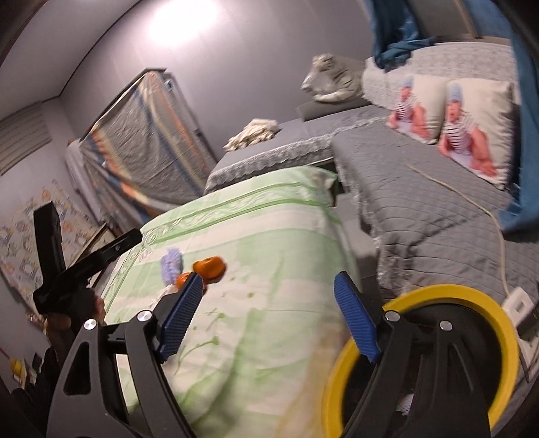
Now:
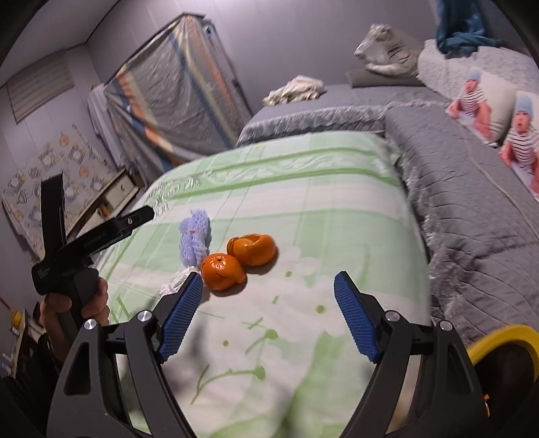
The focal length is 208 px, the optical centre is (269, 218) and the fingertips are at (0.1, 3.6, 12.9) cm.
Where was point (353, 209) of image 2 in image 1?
[275, 229]
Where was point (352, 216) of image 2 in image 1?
[274, 234]
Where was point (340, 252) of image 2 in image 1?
[265, 259]
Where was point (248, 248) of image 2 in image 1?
[204, 265]
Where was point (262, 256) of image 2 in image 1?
[215, 270]
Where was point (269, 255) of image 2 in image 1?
[219, 269]
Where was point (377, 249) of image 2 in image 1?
[290, 252]
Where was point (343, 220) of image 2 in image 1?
[268, 238]
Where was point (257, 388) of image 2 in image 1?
[214, 351]
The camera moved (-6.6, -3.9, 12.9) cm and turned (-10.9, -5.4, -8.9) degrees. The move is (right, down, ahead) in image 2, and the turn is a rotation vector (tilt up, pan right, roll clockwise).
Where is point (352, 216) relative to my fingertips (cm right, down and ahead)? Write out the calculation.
Same point in image 1: (274, 234)
Lens distortion: too large to triangulate
Depth by eye ≈ 27.3 cm
Right of the camera ≈ 11.6 cm
Down from the camera ≈ -0.4 cm
From the fingertips = (right, down, depth) - fingertips = (11.6, -0.4, 27.3) - (0.1, 3.6, 12.9) = (11.5, -4.0, 14.4) cm
Would closing now pinch that exact spot? no
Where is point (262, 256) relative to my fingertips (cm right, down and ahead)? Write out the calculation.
Same point in image 1: (215, 270)
Lens distortion: small
Corrected for the turn = (215, 270) rotated by (10.9, 5.4, 8.9) degrees = (233, 222)
Shift in y = 222 - 256 = -34 px
Pixels from centre = 222 - 218 = 4 px
Depth = (focal length · move down - pixels from centre · move ahead) / shift = (208 · (-3.9) - 4 · 12.9) / (-34) = (-811.2 - 51.6) / (-34) = -862.8 / (-34) = 25.4 cm
Right of the camera = (x - centre x) · depth / focal length = (262 - 269) · 25.4 / 208 = -0.9 cm
Down from the camera = (y - centre y) · depth / focal length = (256 - 218) · 25.4 / 208 = 4.6 cm
From the fingertips = (right, down, depth) - fingertips = (-0.9, 4.6, 25.4) - (0.1, 3.6, 12.9) = (-1.0, 1.0, 12.5) cm
Would closing now pinch that exact spot? no
